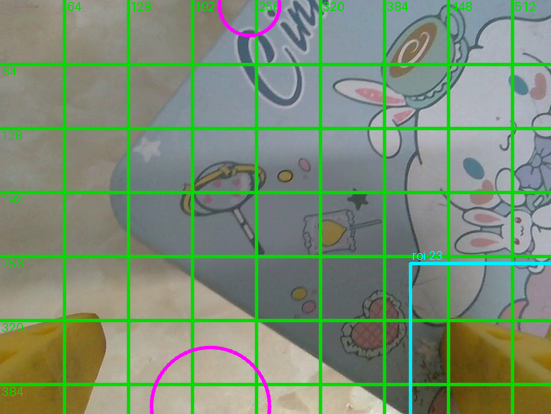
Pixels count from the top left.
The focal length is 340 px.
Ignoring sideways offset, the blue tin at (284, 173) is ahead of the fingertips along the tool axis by 1.4 centimeters.
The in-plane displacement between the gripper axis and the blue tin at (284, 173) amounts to 0.3 centimeters to the right and 4.2 centimeters up.
